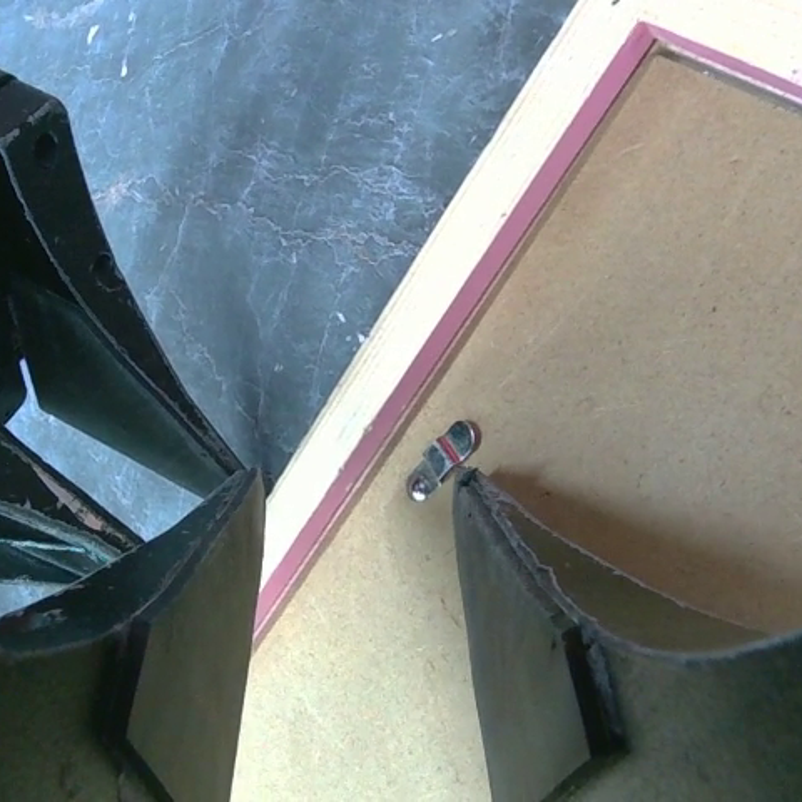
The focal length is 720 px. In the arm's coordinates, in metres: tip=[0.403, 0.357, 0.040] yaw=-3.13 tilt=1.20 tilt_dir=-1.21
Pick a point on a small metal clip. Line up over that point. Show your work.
Small metal clip: at (450, 450)
Where the gripper would land: (415, 489)
Offset right in the image ≈ 0.011 m
Offset up in the image ≈ 0.008 m
Image right, in the arm's axes = (cos(yaw), sin(yaw)) = (cos(-3.13), sin(-3.13)) = (-1.000, -0.012)
Image up, in the arm's axes = (-sin(yaw), cos(yaw)) = (0.012, -1.000)
Move = offset right × image right + offset up × image up = 0.011 × (-1.000, -0.012) + 0.008 × (0.012, -1.000) = (-0.011, -0.008) m
Goal = tip + move = (0.403, 0.357) + (-0.011, -0.008) = (0.392, 0.349) m
Length of the move = √((-0.011)² + (-0.008)²) = 0.014 m
Lined up to begin with (within 0.02 m)? 0.014 < 0.02, so yes
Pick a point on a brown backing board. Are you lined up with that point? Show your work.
Brown backing board: at (761, 376)
Where the gripper would land: (415, 489)
Offset right in the image ≈ 0.073 m
Offset up in the image ≈ 0.015 m
Image right, in the arm's axes = (cos(yaw), sin(yaw)) = (cos(-3.13), sin(-3.13)) = (-1.000, -0.012)
Image up, in the arm's axes = (-sin(yaw), cos(yaw)) = (0.012, -1.000)
Move = offset right × image right + offset up × image up = 0.073 × (-1.000, -0.012) + 0.015 × (0.012, -1.000) = (-0.073, -0.016) m
Goal = tip + move = (0.403, 0.357) + (-0.073, -0.016) = (0.330, 0.341) m
Length of the move = √((-0.073)² + (-0.016)²) = 0.075 m
Lined up (within 0.02 m)? 0.075 ≥ 0.02, so no
